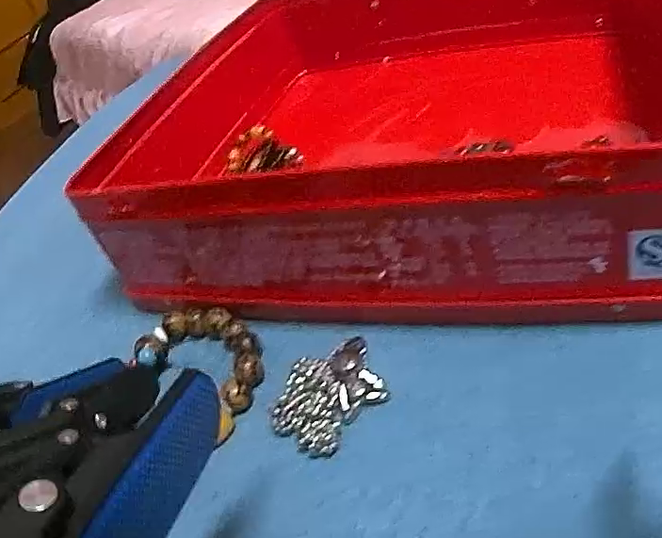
From where this photo was taken, how far away is the surface at (x=245, y=341)? [inches] No need to be exact.
9

Let me know how far beyond the surface at (x=633, y=419) the surface at (x=413, y=433) sits along the viewing direction. [inches] No need to be exact.
1

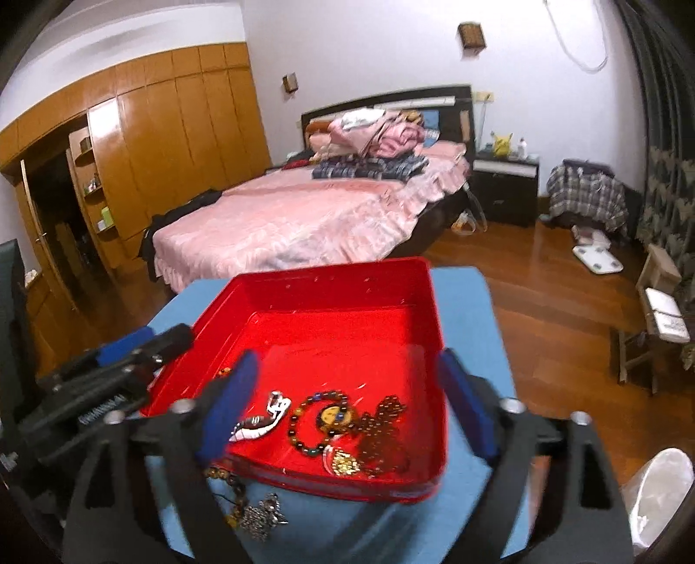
From where this photo was taken, how far away is the surface at (x=387, y=294)? [inches] No need to be exact.
13

Let me know how far beyond the surface at (x=542, y=257) the surface at (x=271, y=80) sits along the viewing direction. [inches] No need to be exact.
53

